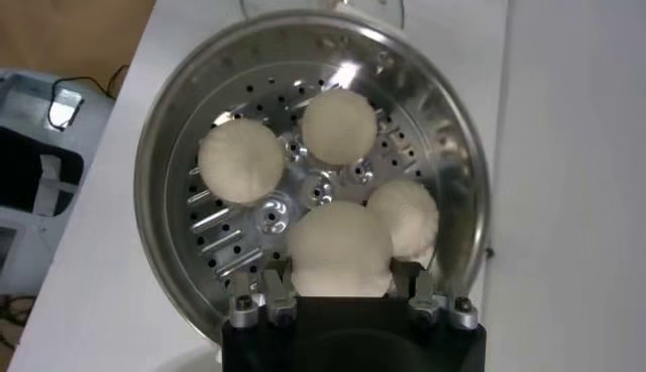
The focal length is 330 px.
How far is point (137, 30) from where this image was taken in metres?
1.148

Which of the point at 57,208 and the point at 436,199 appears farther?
the point at 57,208

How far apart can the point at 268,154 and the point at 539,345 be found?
47.7cm

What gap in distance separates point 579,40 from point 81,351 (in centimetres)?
86.6

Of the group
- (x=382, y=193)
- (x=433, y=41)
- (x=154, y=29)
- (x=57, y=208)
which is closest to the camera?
(x=382, y=193)

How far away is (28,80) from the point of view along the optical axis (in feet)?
2.869

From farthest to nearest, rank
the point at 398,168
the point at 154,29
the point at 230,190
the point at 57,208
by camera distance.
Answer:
1. the point at 57,208
2. the point at 154,29
3. the point at 398,168
4. the point at 230,190

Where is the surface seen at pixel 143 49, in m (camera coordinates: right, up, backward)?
(-0.262, 0.198, -0.469)

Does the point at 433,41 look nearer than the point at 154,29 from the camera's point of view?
No

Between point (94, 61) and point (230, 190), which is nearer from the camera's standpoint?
point (230, 190)

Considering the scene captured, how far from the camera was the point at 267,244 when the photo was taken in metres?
0.308

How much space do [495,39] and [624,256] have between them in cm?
43.2

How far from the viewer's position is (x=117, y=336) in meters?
0.393

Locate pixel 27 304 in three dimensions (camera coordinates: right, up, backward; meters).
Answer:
(-0.868, -0.339, -0.953)

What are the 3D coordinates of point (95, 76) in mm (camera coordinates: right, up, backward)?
(-767, 368, -1085)

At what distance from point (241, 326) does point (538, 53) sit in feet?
2.145

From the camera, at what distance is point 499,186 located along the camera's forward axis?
55.0 cm

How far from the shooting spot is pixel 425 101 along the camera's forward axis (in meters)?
0.330

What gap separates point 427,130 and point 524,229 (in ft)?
0.949

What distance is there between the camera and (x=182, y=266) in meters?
0.267

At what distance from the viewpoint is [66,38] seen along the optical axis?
1.086m

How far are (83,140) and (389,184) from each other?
894 mm

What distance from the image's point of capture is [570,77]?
0.546 metres
